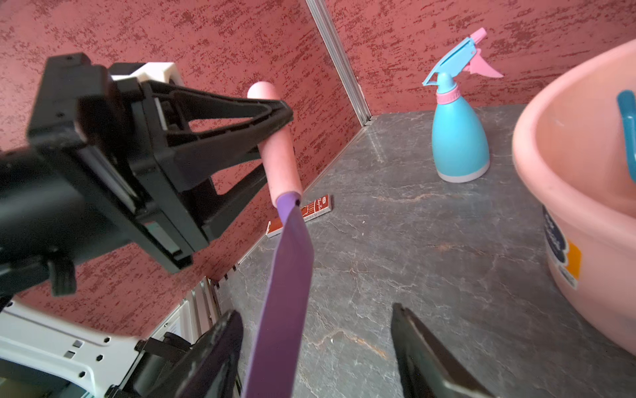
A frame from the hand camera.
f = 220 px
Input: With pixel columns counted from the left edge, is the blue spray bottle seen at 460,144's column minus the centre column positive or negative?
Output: positive
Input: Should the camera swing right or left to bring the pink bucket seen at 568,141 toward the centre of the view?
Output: right
